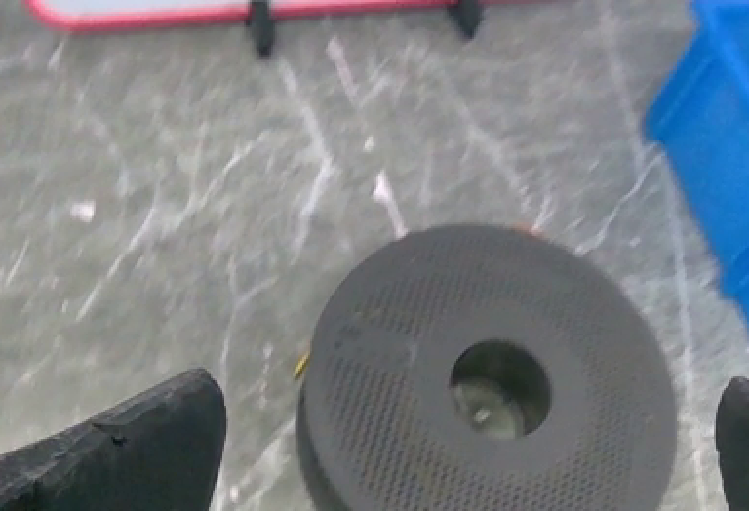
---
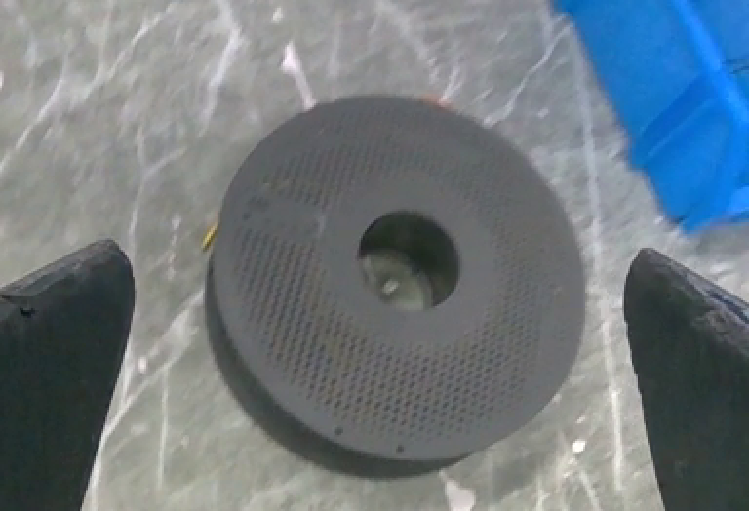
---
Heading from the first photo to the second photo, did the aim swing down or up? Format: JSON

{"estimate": "down"}

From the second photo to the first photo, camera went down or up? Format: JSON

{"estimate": "up"}

